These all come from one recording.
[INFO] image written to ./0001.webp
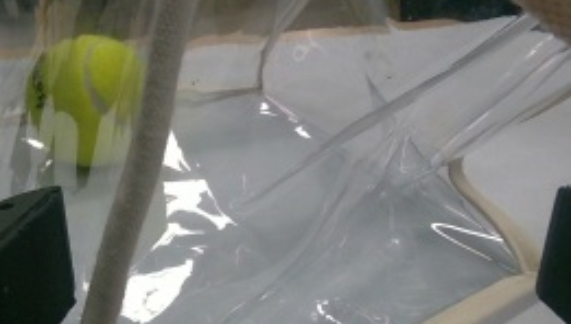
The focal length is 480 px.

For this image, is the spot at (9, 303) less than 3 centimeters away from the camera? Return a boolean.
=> False
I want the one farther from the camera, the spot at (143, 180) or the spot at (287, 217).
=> The spot at (287, 217)
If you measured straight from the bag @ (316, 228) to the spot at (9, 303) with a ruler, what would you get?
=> Around 17.4 centimeters
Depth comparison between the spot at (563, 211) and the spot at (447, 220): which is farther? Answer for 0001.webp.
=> The spot at (447, 220)
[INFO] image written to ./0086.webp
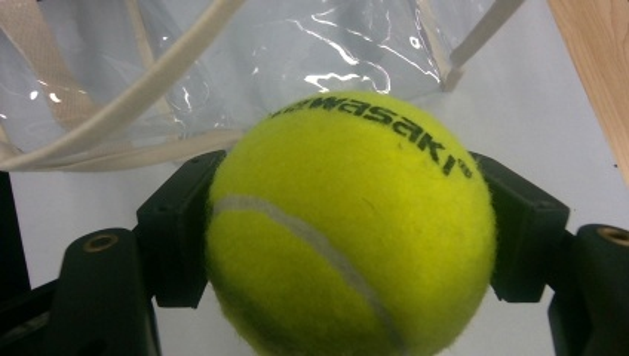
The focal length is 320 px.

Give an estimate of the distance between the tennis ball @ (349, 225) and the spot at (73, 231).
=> Around 28.8 centimeters
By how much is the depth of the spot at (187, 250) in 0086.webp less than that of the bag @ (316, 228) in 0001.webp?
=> 15.7 centimeters
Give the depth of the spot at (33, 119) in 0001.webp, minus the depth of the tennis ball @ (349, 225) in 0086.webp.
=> 20.9 centimeters
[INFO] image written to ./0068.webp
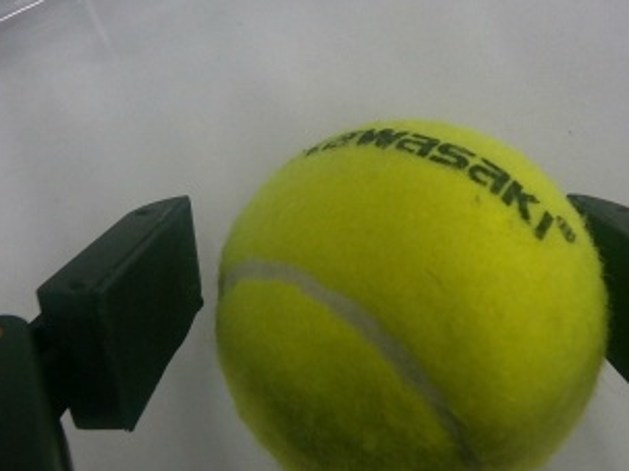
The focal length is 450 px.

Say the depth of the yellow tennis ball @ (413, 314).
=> Around 5.7 centimeters
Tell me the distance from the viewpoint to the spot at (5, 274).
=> Around 12.5 centimeters
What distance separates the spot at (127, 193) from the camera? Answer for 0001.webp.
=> Around 7.1 centimeters
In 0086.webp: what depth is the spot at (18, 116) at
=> Around 27.3 centimeters
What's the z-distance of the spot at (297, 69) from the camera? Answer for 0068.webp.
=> Around 12.2 centimeters
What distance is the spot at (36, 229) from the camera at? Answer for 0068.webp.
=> Around 12.5 centimeters
